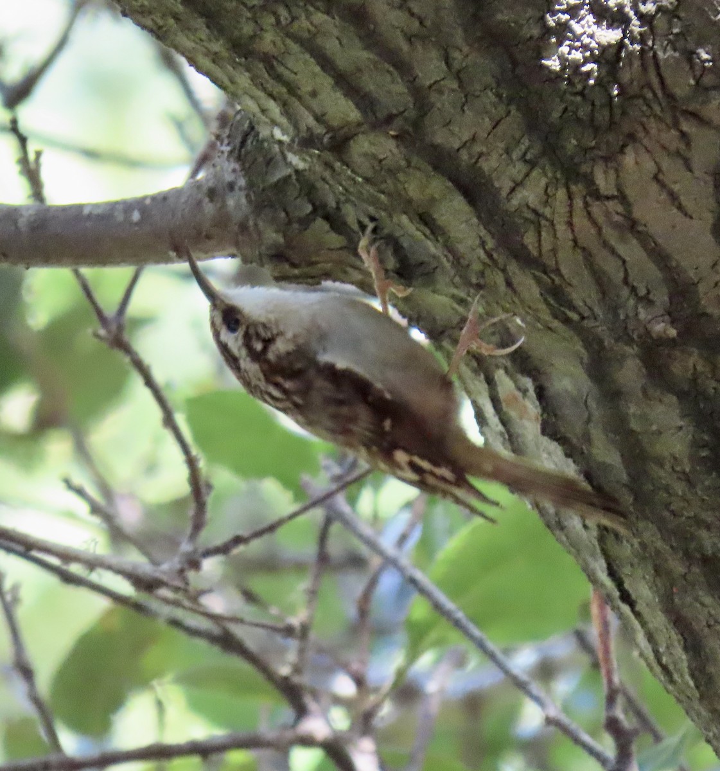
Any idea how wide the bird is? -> ~3.3 centimetres
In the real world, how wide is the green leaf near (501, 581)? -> ~4.2 centimetres
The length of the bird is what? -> ~13.0 centimetres
